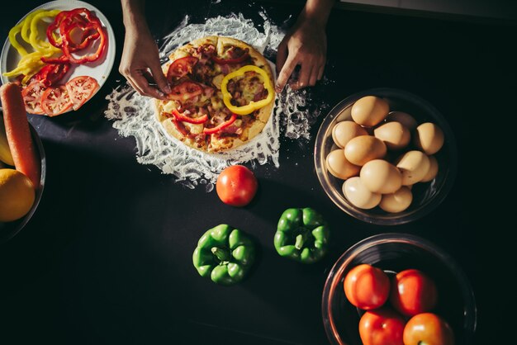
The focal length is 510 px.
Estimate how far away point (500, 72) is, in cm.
76.4
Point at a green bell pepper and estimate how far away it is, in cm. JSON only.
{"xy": [224, 254], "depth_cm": 71.2}
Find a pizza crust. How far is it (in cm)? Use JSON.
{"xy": [215, 138], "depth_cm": 77.1}
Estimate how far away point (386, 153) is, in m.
0.68
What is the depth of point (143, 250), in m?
0.76
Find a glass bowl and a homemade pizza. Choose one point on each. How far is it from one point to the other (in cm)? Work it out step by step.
Glass bowl: at (418, 190), depth ≈ 69.5 cm
Homemade pizza: at (216, 94), depth ≈ 79.2 cm
Offset in the image plane ≈ 31.8 cm
Depth offset = 79.2 - 69.5 = 9.7 cm
Total distance = √(offset in the image plane² + depth offset²) = √(31.8² + 9.7²) = 33.2 cm
